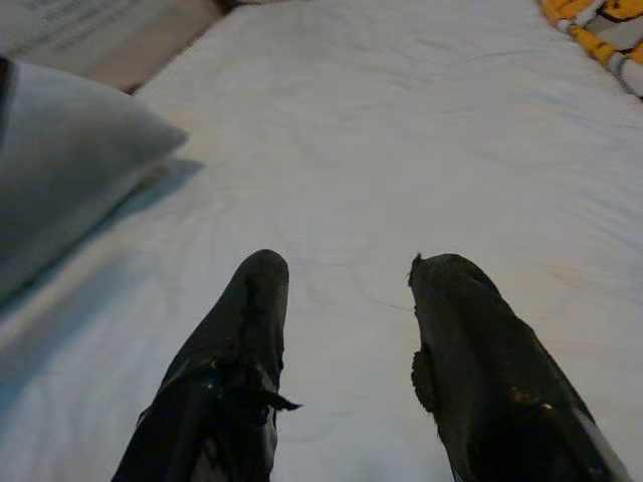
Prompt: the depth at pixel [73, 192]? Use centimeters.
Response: Estimated at 35.8 centimeters.

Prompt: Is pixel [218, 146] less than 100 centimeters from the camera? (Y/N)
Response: Y.

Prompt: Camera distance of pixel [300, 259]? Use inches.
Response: About 13.1 inches from the camera.

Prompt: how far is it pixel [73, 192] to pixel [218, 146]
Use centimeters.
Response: Just about 18.6 centimeters.

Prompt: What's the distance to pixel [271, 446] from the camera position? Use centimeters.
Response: Roughly 7.5 centimeters.

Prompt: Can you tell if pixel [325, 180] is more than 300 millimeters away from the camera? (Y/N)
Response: Y.

